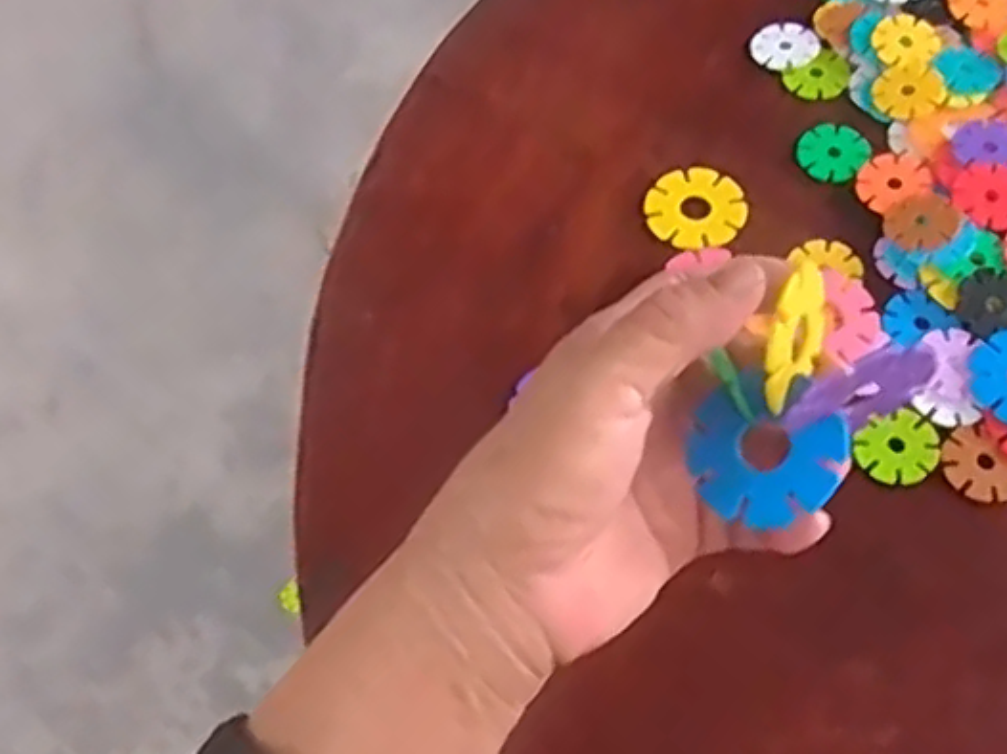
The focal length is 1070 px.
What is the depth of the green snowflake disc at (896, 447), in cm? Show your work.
Edge pixels: (852, 446), (940, 446)
Actual size ≈ 3.4 cm
Size in the image = 940 - 852 = 88 px
Distance from the camera = focal length · actual size / size in the image = 1070 · 3.4 / 88 = 41.3 cm
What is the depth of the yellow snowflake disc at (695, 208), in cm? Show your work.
Edge pixels: (642, 208), (748, 208)
Actual size ≈ 4.7 cm
Size in the image = 748 - 642 = 106 px
Distance from the camera = focal length · actual size / size in the image = 1070 · 4.7 / 106 = 47.4 cm
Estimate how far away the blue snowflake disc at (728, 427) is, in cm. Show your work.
Edge pixels: (686, 450), (850, 450)
Actual size ≈ 4.4 cm
Size in the image = 850 - 686 = 164 px
Distance from the camera = focal length · actual size / size in the image = 1070 · 4.4 / 164 = 28.7 cm
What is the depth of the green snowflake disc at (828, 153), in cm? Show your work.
Edge pixels: (793, 151), (873, 151)
Actual size ≈ 3.6 cm
Size in the image = 873 - 793 = 80 px
Distance from the camera = focal length · actual size / size in the image = 1070 · 3.6 / 80 = 48.1 cm
